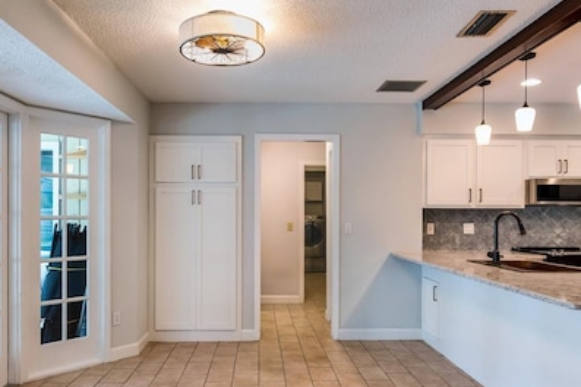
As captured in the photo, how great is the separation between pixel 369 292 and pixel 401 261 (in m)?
0.47

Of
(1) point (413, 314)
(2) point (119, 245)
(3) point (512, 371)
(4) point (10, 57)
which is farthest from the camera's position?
(1) point (413, 314)

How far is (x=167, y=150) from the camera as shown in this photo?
4.44 meters

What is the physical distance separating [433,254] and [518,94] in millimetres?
1758

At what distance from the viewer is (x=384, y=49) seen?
3.14 m

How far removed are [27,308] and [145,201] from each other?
1.47 meters

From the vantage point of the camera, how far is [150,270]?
4.34m

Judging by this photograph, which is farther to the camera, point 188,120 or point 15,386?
point 188,120

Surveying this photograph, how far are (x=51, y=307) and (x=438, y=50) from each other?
3.60 m

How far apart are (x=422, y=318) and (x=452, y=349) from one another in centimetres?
73

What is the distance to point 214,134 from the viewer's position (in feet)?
14.8

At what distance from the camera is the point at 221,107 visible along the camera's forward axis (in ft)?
14.9

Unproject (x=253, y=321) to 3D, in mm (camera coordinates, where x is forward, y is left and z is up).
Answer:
(4441, 387, -1347)

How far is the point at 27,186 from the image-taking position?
3.29m

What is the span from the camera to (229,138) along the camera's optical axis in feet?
14.7

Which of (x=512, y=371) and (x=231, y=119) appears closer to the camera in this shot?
(x=512, y=371)

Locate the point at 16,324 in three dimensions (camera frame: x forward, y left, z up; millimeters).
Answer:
(3187, 2098, -1006)

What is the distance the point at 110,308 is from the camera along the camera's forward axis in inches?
147

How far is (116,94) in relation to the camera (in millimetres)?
3442

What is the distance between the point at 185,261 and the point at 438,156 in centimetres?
287

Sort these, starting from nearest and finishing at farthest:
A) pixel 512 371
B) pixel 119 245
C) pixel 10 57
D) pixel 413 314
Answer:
pixel 10 57 < pixel 512 371 < pixel 119 245 < pixel 413 314

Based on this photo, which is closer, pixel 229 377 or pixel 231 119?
pixel 229 377

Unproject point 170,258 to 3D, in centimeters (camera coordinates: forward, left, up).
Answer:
(438, 124, -68)
